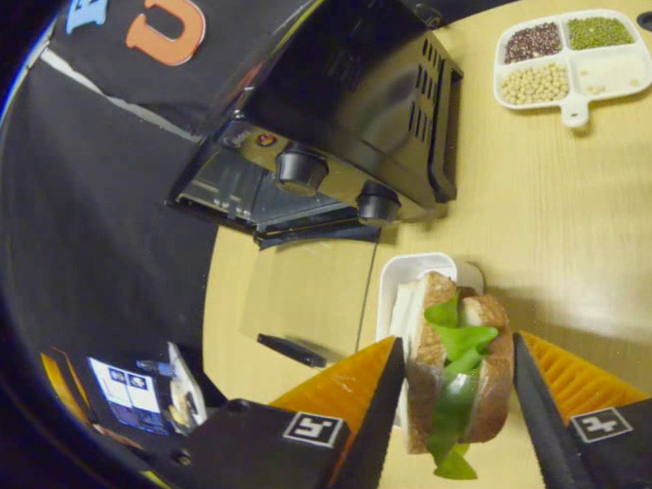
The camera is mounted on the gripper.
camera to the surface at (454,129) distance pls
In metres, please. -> ~0.264 metres
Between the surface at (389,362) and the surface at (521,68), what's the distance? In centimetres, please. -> ~28.8 centimetres
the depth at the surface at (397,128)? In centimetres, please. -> ~21.2 centimetres
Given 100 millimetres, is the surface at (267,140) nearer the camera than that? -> no
